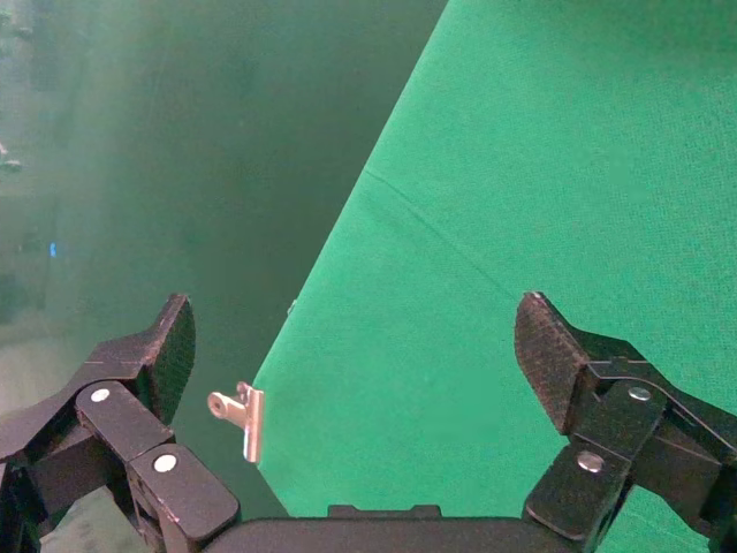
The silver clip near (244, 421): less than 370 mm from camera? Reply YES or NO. NO
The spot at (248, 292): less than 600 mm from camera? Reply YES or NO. YES
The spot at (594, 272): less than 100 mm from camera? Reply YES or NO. NO
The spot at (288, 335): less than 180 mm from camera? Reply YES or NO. NO
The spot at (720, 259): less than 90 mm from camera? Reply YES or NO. NO
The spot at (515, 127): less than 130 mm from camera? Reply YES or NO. NO
